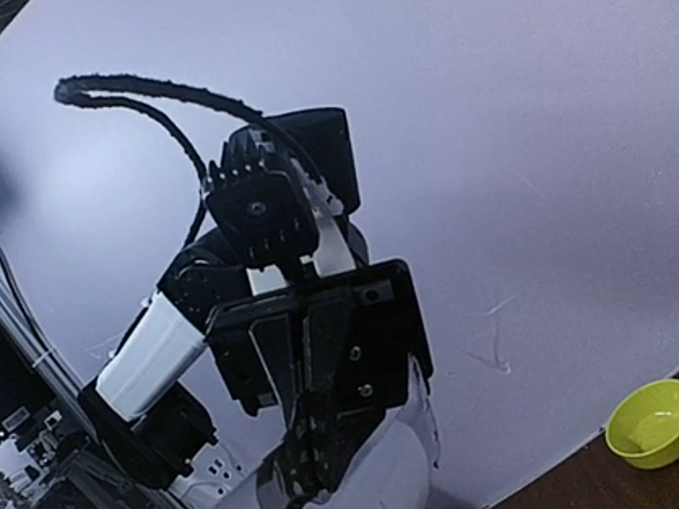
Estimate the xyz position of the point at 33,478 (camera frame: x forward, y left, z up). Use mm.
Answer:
(3162, 2080, -1553)

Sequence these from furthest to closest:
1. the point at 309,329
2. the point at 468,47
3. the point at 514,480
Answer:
the point at 514,480 > the point at 468,47 > the point at 309,329

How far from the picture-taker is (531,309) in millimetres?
670

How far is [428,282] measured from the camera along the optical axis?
2.206ft

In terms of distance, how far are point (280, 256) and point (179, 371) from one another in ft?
0.76

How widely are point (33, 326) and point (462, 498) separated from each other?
2.201 ft

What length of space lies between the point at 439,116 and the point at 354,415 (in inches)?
18.60

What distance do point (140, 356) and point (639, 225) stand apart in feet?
1.98

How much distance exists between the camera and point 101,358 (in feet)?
2.35

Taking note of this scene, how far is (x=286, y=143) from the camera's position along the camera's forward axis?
207 mm

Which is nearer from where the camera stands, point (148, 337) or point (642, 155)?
point (148, 337)

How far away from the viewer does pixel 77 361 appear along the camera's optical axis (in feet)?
2.36

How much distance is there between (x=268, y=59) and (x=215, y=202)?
477mm

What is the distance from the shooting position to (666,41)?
59.8cm

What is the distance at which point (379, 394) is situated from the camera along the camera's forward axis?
0.25 meters

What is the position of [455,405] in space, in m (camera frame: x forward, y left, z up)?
(0.700, -0.155, -0.198)

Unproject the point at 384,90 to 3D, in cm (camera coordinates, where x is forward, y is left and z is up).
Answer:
(63.2, -5.4, 19.3)

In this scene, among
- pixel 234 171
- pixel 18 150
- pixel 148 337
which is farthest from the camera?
pixel 18 150

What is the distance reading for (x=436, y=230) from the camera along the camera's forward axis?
25.98 inches

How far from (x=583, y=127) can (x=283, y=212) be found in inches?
21.33

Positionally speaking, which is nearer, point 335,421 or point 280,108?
point 335,421

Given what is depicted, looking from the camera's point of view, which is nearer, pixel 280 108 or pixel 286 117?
pixel 286 117

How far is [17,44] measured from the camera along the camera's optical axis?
0.64m
